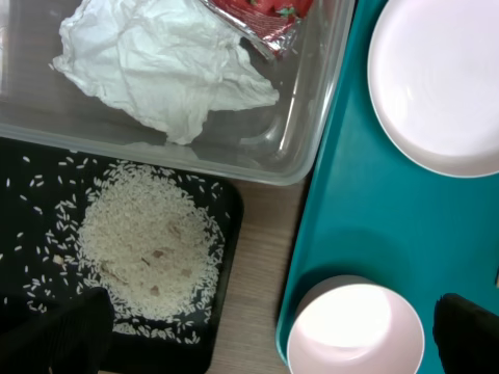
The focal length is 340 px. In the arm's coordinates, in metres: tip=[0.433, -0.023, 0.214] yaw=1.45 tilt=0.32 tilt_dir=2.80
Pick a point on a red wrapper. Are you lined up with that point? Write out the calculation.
Red wrapper: at (266, 19)
Going straight down, the gripper lands at: (257, 191)
Gap right in the picture ≈ 0.006 m
Gap up in the picture ≈ 0.139 m
Picture right, in the arm's axes = (cos(yaw), sin(yaw)) = (cos(1.45), sin(1.45)) = (0.121, 0.993)
Picture up, in the arm's axes = (-sin(yaw), cos(yaw)) = (-0.993, 0.121)
Move = gap right · picture right + gap up · picture up = 0.006 · (0.121, 0.993) + 0.139 · (-0.993, 0.121) = (-0.137, 0.023) m
New position = tip + move = (0.433, -0.023) + (-0.137, 0.023) = (0.296, 0.000) m
Distance to move = √((-0.137)² + 0.023²) = 0.139 m
Lined up (within 0.02 m)? 0.139 ≥ 0.02, so no
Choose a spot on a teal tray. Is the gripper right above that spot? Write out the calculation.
Teal tray: at (404, 226)
Going straight down, the gripper lands at: (257, 191)
Gap right in the picture ≈ 0.141 m
Gap up in the picture ≈ -0.034 m
Picture right, in the arm's axes = (cos(yaw), sin(yaw)) = (cos(1.45), sin(1.45)) = (0.121, 0.993)
Picture up, in the arm's axes = (-sin(yaw), cos(yaw)) = (-0.993, 0.121)
Move = gap right · picture right + gap up · picture up = 0.141 · (0.121, 0.993) + (-0.034) · (-0.993, 0.121) = (0.051, 0.136) m
New position = tip + move = (0.433, -0.023) + (0.051, 0.136) = (0.484, 0.113) m
Distance to move = √(0.051² + 0.136²) = 0.145 m
Lined up (within 0.02 m)? 0.145 ≥ 0.02, so no
